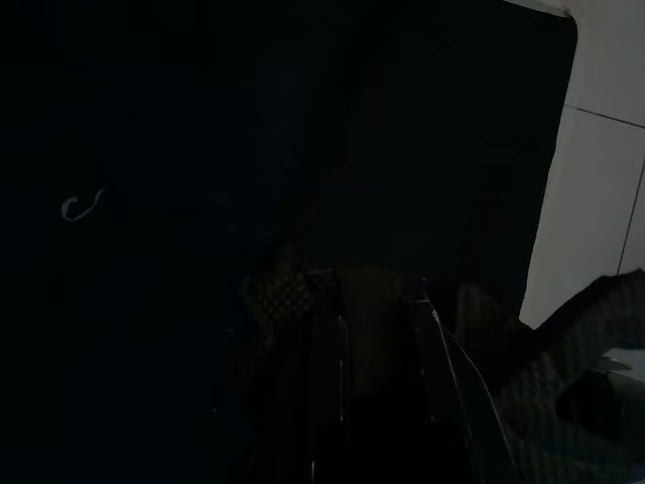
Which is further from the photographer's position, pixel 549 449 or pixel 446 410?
pixel 549 449

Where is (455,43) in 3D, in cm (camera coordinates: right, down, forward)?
(19.5, -30.1, 63.4)

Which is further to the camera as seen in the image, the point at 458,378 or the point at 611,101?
the point at 611,101

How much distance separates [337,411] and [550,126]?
0.756 metres

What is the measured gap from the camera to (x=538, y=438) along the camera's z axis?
9.9 centimetres

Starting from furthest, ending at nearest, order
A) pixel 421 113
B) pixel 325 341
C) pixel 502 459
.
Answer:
pixel 421 113, pixel 325 341, pixel 502 459

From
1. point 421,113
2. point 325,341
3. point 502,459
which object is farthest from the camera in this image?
point 421,113

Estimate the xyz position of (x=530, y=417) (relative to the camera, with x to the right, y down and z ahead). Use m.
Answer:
(0.050, 0.045, 0.101)

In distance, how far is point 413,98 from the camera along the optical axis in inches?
24.51

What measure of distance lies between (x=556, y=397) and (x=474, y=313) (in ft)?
0.106

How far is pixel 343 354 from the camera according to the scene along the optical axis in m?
0.083

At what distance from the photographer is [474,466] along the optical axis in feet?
0.283

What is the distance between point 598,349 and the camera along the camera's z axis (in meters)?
0.106

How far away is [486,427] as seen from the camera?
6.7cm

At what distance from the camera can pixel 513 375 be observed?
0.348 ft

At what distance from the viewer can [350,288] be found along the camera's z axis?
10.4cm

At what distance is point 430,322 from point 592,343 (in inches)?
1.98

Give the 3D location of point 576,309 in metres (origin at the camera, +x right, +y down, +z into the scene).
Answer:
(0.068, 0.019, 0.112)

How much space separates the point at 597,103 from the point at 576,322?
0.767 meters

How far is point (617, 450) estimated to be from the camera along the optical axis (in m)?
0.102

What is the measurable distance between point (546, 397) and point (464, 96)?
62.2cm

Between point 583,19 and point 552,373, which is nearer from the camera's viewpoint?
point 552,373
